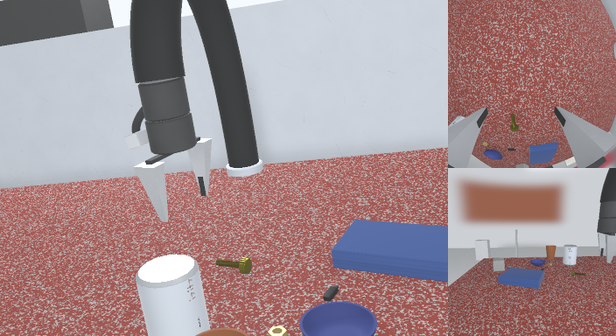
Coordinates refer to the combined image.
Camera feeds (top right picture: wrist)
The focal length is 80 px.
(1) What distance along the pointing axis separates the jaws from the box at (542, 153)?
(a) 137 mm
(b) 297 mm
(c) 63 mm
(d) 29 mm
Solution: c
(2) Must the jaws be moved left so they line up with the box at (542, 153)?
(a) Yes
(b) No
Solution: b
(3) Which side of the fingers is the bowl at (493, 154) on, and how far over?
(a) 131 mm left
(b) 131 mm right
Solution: a
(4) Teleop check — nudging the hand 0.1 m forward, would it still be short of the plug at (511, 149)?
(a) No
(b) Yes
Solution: a
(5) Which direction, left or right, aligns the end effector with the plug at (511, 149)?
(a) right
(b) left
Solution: b
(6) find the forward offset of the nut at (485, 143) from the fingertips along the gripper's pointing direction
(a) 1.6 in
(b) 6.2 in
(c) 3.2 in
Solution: c
